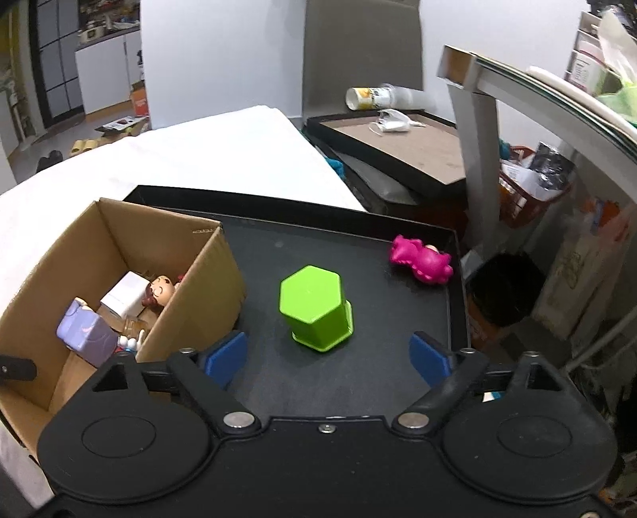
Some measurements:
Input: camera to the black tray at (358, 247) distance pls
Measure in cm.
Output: Around 32.2 cm.
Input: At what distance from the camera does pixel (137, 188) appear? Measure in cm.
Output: Roughly 33.4 cm.
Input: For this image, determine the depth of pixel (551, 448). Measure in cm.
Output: Around 3.7 cm.
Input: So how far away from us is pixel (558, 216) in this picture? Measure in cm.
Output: 51.5 cm, roughly.
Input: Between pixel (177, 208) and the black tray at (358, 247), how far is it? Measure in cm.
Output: Approximately 23.9 cm.
